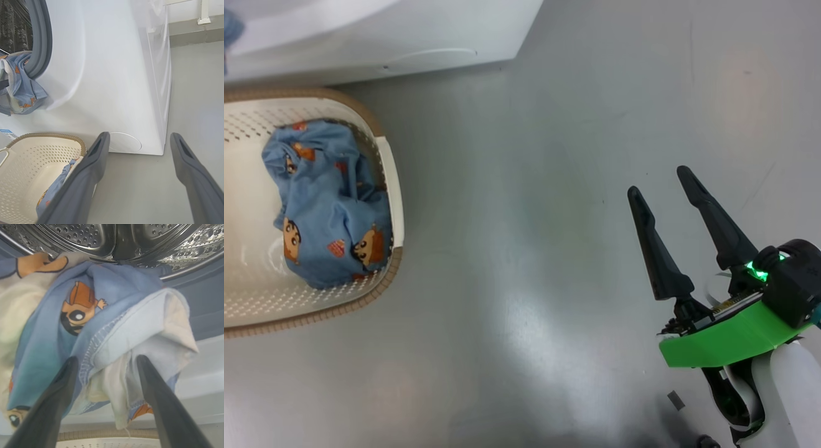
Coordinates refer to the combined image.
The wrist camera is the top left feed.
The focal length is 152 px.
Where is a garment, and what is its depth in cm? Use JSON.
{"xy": [20, 87], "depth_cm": 31.1}
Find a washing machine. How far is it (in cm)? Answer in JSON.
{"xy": [116, 77], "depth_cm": 25.9}
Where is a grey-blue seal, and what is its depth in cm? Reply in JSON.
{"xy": [43, 36], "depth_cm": 25.1}
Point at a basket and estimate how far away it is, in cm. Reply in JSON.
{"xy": [44, 135], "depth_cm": 44.3}
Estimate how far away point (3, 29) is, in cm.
50.0
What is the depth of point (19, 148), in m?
0.467
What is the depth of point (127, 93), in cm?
28.1
